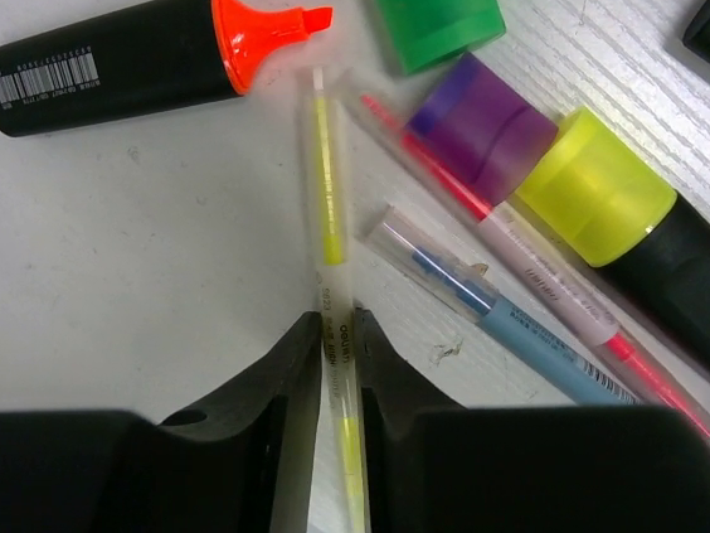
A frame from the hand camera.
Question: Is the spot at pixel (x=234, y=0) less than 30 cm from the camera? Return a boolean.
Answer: true

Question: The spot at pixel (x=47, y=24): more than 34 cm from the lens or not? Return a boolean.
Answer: false

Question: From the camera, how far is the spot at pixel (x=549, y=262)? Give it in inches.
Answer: about 5.5 in

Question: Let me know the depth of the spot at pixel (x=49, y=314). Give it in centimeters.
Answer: about 16.4 cm

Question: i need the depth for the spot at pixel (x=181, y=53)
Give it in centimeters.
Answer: about 12.1 cm

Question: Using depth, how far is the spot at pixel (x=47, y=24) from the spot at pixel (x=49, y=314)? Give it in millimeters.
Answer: about 89 mm

